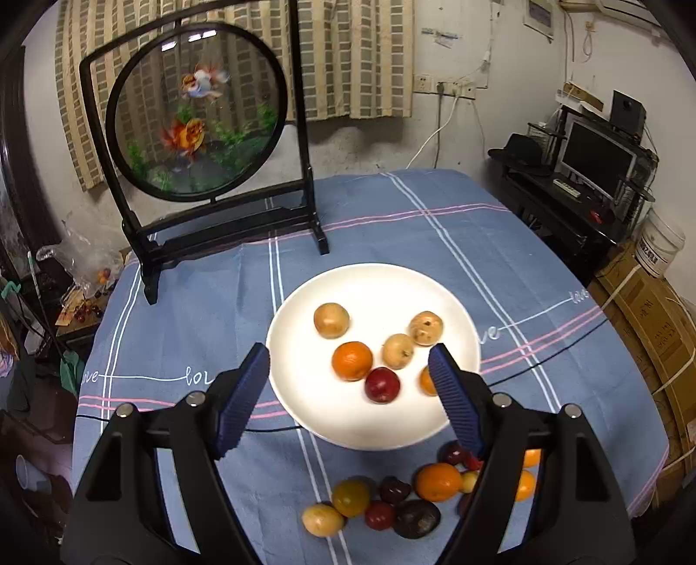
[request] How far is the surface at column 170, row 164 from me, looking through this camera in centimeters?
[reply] 32.9cm
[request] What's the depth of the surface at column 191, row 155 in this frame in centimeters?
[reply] 33.7cm
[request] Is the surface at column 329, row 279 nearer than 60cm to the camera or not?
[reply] yes
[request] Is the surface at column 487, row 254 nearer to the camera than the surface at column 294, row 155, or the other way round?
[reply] the surface at column 487, row 254
